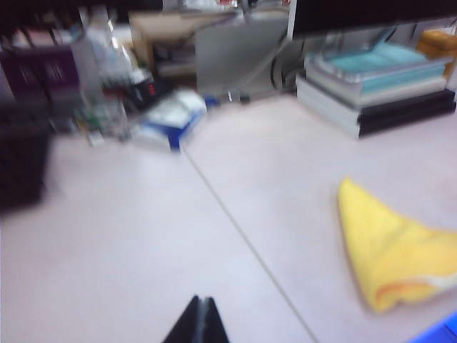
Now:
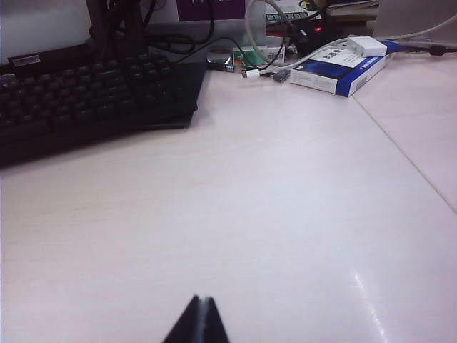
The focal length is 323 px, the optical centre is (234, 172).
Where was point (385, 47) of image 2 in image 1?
[204, 104]
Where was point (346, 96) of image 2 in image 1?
[178, 149]
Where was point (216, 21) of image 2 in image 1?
[53, 92]
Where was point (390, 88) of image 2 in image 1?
[211, 139]
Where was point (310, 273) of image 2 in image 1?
[149, 314]
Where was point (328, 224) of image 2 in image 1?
[162, 271]
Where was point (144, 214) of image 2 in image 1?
[7, 301]
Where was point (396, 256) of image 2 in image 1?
[206, 284]
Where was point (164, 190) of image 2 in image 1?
[23, 274]
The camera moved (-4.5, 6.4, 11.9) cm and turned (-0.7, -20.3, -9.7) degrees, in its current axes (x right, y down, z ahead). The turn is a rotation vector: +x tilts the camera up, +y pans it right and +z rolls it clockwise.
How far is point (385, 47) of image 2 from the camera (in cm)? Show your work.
Match in image 1: (204, 104)
Lens distortion: small
Without the rotation = (204, 104) rotated by (0.7, 20.3, 9.7) degrees = (333, 103)
Parallax in y = 103 - 47 = 56 px
Pixels from centre = 103 - 172 = -69 px
Depth = (focal length * move down - pixels from centre * move ahead) / parallax = (323 * 6.4 - (-69) * 11.9) / 56 = (2067.2 - (-821.1)) / 56 = 2888.3 / 56 = 51.6 cm
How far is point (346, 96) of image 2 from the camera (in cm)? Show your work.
Match in image 1: (178, 149)
Lens distortion: small
Without the rotation = (178, 149) rotated by (0.7, 20.3, 9.7) degrees = (298, 146)
Parallax in y = 146 - 96 = 50 px
Pixels from centre = 146 - 172 = -26 px
Depth = (focal length * move down - pixels from centre * move ahead) / parallax = (323 * 6.4 - (-26) * 11.9) / 50 = (2067.2 - (-309.4)) / 50 = 2376.6 / 50 = 47.5 cm
